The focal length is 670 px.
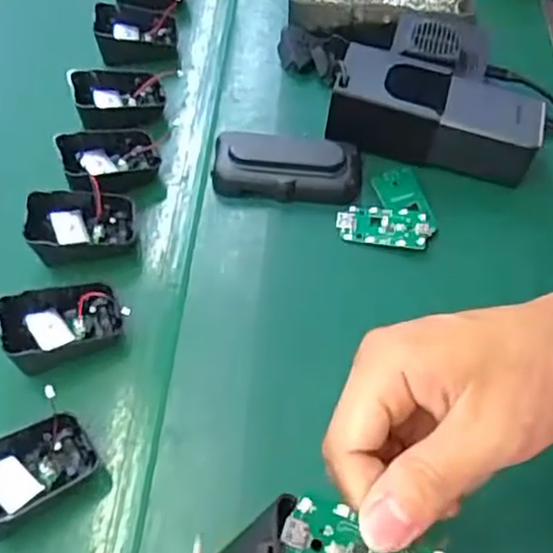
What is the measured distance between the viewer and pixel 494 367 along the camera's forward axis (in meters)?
0.242

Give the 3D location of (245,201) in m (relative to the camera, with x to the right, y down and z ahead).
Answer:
(-0.022, -0.055, 0.485)

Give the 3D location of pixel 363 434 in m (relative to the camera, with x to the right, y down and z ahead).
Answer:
(0.032, 0.057, 0.244)

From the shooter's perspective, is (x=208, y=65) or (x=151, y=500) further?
(x=208, y=65)

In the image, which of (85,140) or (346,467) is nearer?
(346,467)

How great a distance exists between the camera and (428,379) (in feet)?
0.799

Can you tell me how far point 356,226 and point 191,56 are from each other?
0.779 feet

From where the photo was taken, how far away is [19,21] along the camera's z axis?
0.739 metres

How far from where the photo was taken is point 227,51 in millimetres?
575

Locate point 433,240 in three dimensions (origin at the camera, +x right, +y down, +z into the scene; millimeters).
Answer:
(114, -26, 474)

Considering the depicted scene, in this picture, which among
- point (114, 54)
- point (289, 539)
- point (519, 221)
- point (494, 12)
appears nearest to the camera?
point (289, 539)

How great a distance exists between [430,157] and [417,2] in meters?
0.172

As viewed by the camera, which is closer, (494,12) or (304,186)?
(304,186)

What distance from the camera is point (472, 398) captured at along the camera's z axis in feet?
0.777

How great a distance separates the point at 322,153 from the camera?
48.2 cm

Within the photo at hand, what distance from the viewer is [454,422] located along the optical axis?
0.242m

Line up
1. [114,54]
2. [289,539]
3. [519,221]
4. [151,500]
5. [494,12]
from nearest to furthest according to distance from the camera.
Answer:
1. [289,539]
2. [151,500]
3. [519,221]
4. [114,54]
5. [494,12]

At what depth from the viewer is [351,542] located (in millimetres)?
234

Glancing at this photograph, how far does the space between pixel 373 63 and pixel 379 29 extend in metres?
0.093

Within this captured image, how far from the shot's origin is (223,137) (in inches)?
19.34

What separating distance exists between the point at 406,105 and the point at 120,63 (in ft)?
0.846

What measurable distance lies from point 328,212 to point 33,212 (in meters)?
0.199

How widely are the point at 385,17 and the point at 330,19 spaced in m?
0.048
